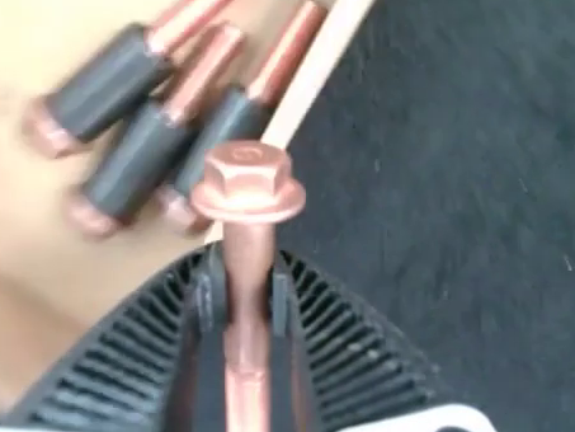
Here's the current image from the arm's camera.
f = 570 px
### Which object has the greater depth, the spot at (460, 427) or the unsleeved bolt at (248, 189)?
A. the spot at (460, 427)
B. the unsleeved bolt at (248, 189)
B.

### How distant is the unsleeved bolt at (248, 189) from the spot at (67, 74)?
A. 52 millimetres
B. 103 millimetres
B.

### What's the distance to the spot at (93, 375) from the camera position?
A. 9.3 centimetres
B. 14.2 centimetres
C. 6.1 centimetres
A.

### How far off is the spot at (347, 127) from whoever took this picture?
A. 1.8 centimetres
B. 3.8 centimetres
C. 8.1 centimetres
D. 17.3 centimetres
D.

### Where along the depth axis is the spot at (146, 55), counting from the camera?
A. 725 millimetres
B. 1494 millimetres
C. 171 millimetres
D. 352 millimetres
C.

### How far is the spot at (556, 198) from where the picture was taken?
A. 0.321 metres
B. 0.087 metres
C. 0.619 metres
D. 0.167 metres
D.

